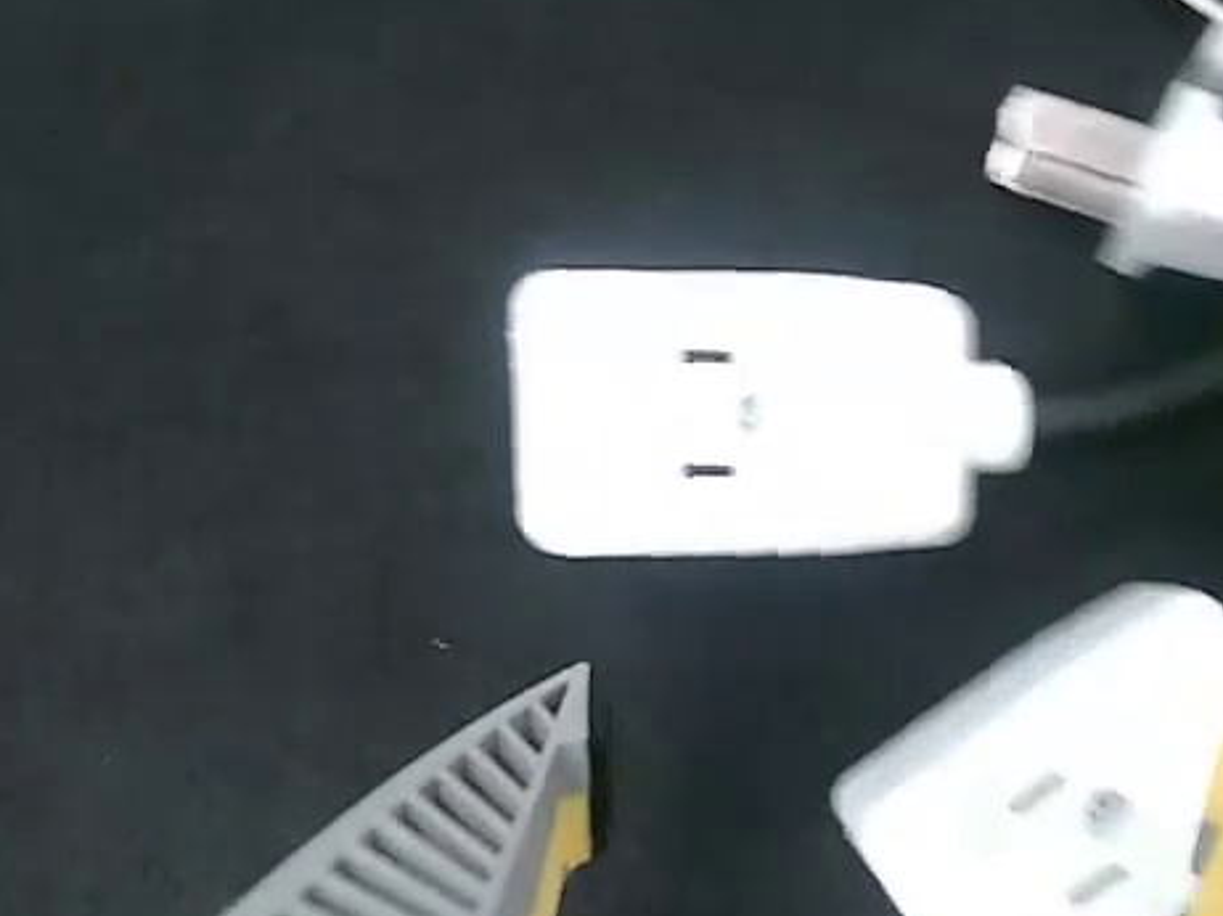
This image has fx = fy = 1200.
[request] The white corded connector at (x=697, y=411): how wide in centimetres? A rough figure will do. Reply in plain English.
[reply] The white corded connector at (x=697, y=411) is approximately 3 centimeters in width.
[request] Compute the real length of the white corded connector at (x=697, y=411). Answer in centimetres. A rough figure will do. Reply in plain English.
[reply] At its longest, the white corded connector at (x=697, y=411) measures roughly 6 centimeters.
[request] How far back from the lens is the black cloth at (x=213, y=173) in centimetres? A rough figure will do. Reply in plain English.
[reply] In this image, the depth of the black cloth at (x=213, y=173) is roughly 14 centimeters.
